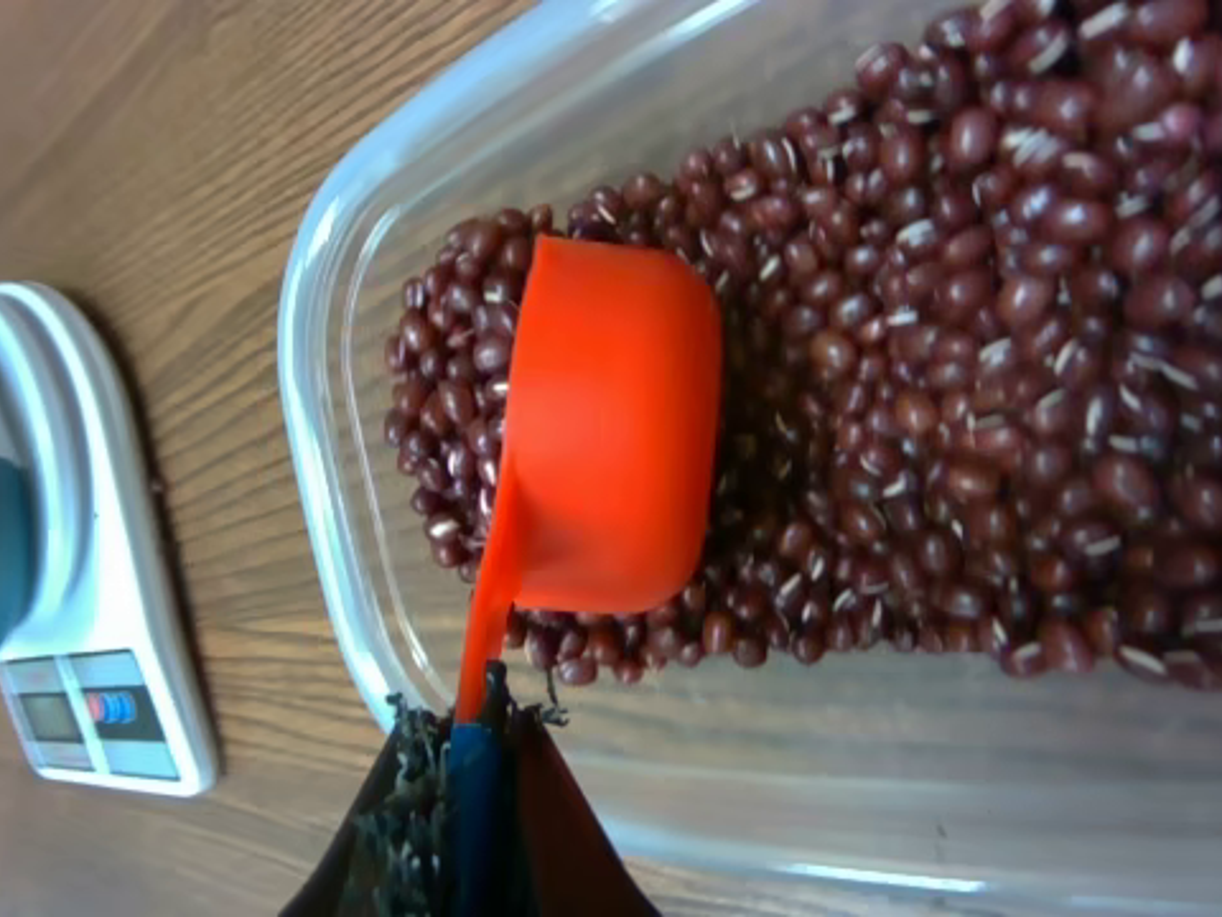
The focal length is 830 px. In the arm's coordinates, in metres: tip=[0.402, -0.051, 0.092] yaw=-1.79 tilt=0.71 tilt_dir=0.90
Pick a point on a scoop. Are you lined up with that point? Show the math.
Scoop: at (594, 543)
Spot straight below the gripper: (729, 606)
Error right in the picture ≈ -0.004 m
Error up in the picture ≈ 0.019 m
Picture right, in the arm's axes = (cos(yaw), sin(yaw)) = (cos(-1.79), sin(-1.79)) = (-0.217, -0.976)
Picture up, in the arm's axes = (-sin(yaw), cos(yaw)) = (0.976, -0.217)
Move = error right × picture right + error up × picture up = -0.004 × (-0.217, -0.976) + 0.019 × (0.976, -0.217) = (0.019, 0.000) m
Goal = tip + move = (0.402, -0.051) + (0.019, 0.000) = (0.421, -0.051) m
Length of the move = √(0.019² + 0.000²) = 0.019 m
Lined up (within 0.02 m)? 0.019 < 0.02, so yes
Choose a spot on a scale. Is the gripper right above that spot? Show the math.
Scale: at (90, 661)
Spot straight below the gripper: (729, 606)
Error right in the picture ≈ -0.273 m
Error up in the picture ≈ -0.083 m
Picture right, in the arm's axes = (cos(yaw), sin(yaw)) = (cos(-1.79), sin(-1.79)) = (-0.217, -0.976)
Picture up, in the arm's axes = (-sin(yaw), cos(yaw)) = (0.976, -0.217)
Move = error right × picture right + error up × picture up = -0.273 × (-0.217, -0.976) + (-0.083) × (0.976, -0.217) = (-0.022, 0.284) m
Goal = tip + move = (0.402, -0.051) + (-0.022, 0.284) = (0.380, 0.233) m
Length of the move = √((-0.022)² + 0.284²) = 0.285 m
Lined up (within 0.02 m)? 0.285 ≥ 0.02, so no
